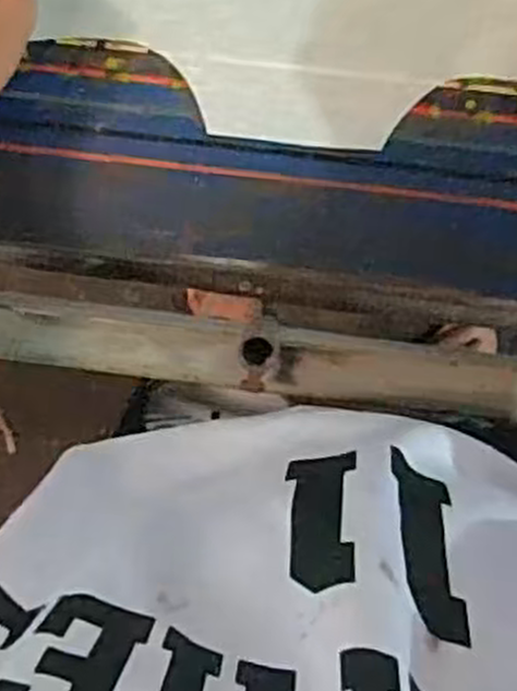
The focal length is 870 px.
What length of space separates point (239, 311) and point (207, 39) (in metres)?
0.154

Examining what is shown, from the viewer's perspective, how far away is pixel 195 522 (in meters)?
0.371

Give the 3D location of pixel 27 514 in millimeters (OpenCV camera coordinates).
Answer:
(-100, 73, 377)

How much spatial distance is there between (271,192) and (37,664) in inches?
12.00

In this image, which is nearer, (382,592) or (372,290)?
(382,592)

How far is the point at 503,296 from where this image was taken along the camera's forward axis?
51.6cm

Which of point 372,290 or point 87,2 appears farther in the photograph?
point 372,290

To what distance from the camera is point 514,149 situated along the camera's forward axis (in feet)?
1.605

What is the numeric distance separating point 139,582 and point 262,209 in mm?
245

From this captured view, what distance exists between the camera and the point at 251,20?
464 mm

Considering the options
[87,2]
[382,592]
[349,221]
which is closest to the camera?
[382,592]

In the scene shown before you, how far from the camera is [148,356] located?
0.507m

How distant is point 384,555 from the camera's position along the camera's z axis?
32.5 centimetres

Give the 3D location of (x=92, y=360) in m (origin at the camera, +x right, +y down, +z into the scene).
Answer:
(-0.097, 0.008, 0.501)

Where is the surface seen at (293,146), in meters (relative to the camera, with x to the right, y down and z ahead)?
(0.020, -0.113, 0.488)

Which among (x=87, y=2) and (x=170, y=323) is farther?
(x=170, y=323)

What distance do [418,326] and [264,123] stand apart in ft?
0.493

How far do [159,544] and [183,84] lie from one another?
0.257 m

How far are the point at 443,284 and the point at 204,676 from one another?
1.013 feet

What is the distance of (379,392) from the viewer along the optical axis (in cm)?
52.3

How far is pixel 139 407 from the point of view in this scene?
0.606m

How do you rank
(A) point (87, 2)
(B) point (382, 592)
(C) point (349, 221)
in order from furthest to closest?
1. (C) point (349, 221)
2. (A) point (87, 2)
3. (B) point (382, 592)

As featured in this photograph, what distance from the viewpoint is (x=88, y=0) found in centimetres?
45.7
